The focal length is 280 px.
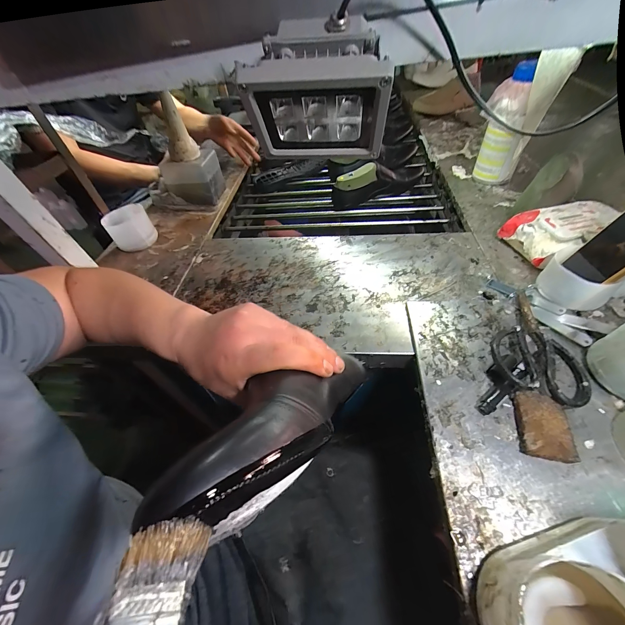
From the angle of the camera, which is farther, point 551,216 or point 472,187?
point 472,187

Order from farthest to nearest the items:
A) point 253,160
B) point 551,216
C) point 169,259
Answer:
point 253,160 → point 169,259 → point 551,216

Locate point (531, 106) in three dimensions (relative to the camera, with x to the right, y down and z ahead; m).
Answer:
(0.274, -0.258, 0.348)

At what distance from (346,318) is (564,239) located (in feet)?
1.274

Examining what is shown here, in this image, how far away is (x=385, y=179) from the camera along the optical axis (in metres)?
0.734

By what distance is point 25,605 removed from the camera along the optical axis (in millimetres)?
185

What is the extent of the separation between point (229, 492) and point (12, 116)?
918 millimetres

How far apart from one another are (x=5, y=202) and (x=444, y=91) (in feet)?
4.285

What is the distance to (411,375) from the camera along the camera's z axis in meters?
0.503

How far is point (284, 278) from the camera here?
52.9 centimetres

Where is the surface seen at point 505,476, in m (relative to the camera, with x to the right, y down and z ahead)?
(0.204, 0.174, 0.293)

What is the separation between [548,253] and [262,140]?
0.483m

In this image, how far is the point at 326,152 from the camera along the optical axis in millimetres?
272

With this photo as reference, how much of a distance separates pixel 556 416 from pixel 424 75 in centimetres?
169.8

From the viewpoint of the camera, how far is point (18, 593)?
0.183 m

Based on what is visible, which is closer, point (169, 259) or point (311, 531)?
point (311, 531)

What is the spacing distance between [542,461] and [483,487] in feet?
0.241

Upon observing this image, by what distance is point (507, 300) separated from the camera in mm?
441

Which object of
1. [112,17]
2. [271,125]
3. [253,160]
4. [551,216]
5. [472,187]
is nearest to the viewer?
[271,125]

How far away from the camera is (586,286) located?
386 mm

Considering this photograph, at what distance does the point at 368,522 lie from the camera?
1.468 ft

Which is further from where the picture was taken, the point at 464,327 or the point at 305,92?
the point at 464,327

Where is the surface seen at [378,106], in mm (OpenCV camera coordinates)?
(52, -163, 219)
